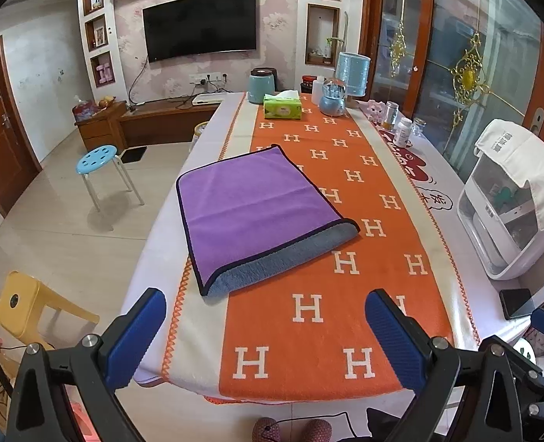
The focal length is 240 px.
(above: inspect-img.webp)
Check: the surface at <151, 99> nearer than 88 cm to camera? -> nope
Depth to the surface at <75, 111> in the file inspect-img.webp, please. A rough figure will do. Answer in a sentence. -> The surface at <75, 111> in the file inspect-img.webp sits about 159 cm away.
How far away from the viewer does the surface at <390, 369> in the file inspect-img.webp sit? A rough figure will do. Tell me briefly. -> 26 cm.
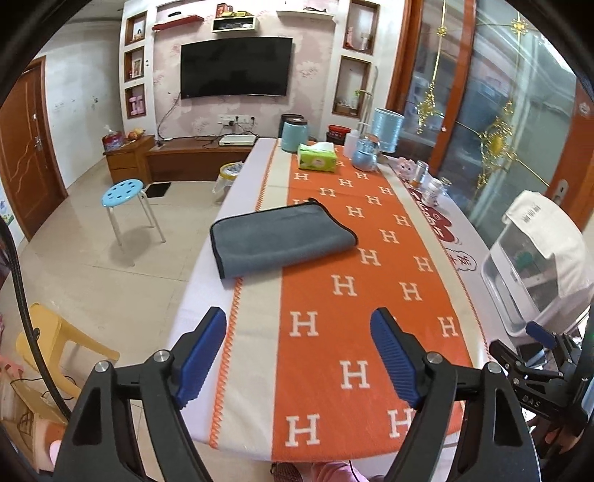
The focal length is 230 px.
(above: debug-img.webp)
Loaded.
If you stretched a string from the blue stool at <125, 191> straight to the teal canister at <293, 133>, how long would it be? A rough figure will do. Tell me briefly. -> Close to 109 cm.
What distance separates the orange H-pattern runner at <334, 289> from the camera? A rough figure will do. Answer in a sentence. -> It's roughly 42 cm from the lens.
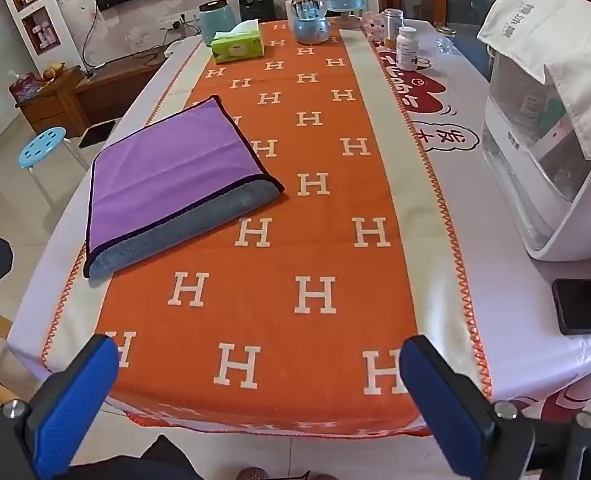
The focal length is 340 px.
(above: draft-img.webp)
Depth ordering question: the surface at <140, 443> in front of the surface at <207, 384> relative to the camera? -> nope
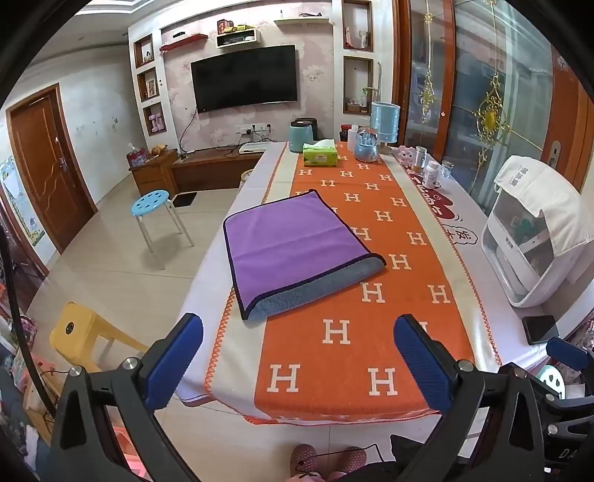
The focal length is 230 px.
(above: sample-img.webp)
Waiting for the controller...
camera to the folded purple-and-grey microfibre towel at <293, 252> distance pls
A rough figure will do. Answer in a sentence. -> Its depth is about 50 cm.
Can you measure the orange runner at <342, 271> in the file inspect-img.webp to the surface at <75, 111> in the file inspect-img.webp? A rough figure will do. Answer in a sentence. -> I get 270 cm.
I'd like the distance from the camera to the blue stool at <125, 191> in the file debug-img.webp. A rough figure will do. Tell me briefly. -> 110 cm, roughly.
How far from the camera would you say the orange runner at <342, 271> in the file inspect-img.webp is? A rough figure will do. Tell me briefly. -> Roughly 38 cm.
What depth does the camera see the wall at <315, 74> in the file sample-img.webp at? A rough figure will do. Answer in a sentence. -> Its depth is about 178 cm.
